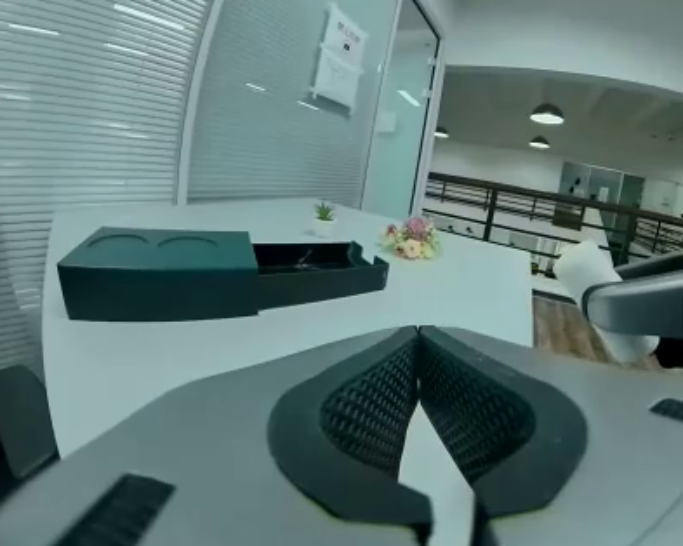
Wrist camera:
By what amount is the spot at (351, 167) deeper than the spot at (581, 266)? 1.43 m
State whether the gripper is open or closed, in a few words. Closed at the tips
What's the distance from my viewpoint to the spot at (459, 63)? 1.97 m
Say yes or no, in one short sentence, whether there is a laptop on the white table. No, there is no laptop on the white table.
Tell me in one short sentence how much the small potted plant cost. The photo doesn't show what the small potted plant cost, so I can't tell.
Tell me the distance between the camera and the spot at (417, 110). 2.08 m
